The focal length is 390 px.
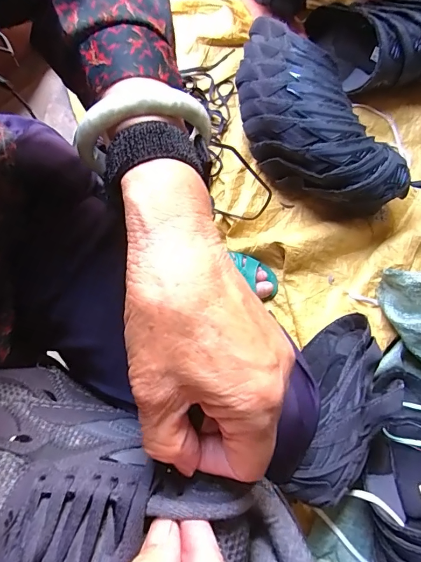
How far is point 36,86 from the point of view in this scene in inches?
31.28

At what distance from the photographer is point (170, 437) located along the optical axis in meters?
0.189

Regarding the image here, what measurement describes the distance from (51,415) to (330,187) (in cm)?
53.9

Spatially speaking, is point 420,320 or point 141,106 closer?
point 141,106

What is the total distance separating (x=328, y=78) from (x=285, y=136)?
12.5 centimetres

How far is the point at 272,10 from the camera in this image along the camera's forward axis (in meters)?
0.760

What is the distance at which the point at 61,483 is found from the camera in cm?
22.5

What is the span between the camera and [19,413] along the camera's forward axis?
0.262m

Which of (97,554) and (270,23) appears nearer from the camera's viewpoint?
(97,554)

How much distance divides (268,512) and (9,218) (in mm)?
254

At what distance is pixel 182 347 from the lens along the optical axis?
0.562 feet

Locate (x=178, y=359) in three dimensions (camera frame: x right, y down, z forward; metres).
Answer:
(-0.013, 0.032, 0.173)

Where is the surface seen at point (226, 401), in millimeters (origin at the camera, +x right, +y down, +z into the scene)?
(7, 49, 173)

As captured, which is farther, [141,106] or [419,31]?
[419,31]

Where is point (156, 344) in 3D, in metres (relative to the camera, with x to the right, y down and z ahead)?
(-0.023, 0.025, 0.173)

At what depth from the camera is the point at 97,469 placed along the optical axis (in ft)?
0.754

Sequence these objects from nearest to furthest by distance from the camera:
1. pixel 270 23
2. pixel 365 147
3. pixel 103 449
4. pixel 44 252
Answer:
pixel 103 449
pixel 44 252
pixel 365 147
pixel 270 23

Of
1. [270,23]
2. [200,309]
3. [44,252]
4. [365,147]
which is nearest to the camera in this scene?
[200,309]

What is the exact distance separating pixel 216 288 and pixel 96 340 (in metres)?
0.144

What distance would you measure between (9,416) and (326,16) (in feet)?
2.823

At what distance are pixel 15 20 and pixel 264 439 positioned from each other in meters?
0.256

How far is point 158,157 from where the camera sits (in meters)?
0.180

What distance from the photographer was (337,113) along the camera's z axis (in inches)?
24.31
